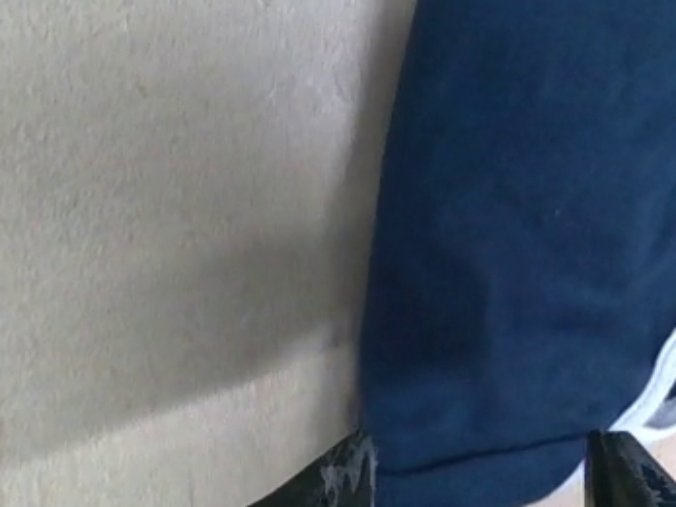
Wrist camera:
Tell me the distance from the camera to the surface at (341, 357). 17.5 cm
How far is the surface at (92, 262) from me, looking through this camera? 15.1 cm
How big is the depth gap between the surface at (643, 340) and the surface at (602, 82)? 2.7 cm
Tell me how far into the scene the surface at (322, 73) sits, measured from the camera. 15.0 cm
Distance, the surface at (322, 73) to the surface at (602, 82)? 5.5 cm
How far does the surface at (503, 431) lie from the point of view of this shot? 18.2 cm
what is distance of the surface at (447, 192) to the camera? 16.0 cm
